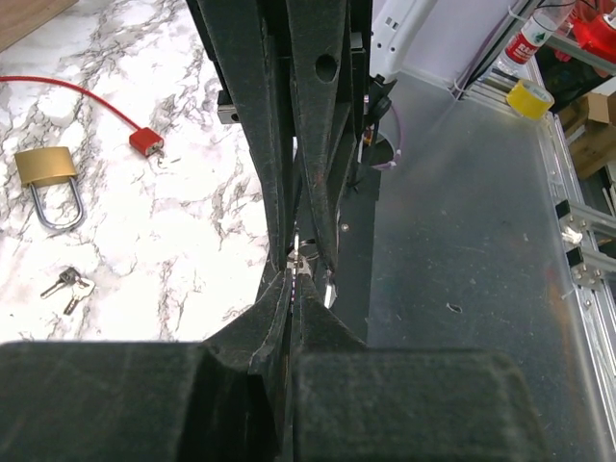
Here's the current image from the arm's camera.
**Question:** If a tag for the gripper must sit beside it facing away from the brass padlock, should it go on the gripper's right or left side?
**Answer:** right

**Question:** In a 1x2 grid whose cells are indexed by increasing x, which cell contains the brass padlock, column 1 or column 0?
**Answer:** column 0

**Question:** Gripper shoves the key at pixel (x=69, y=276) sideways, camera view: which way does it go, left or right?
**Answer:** left

